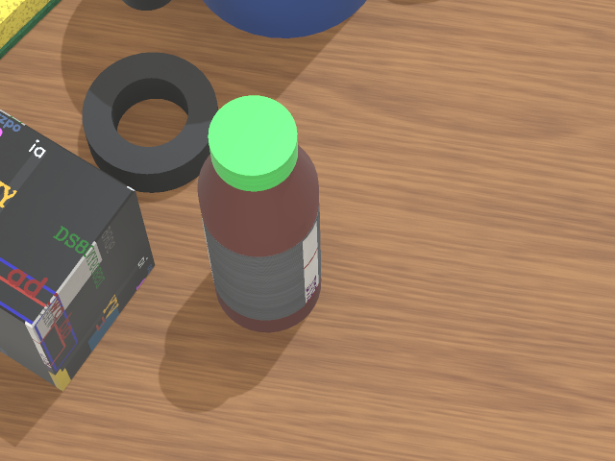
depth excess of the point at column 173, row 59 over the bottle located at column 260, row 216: 0.127 metres
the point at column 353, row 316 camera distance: 0.706 metres
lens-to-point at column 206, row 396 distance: 0.694 metres
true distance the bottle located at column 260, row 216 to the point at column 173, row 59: 0.149 metres
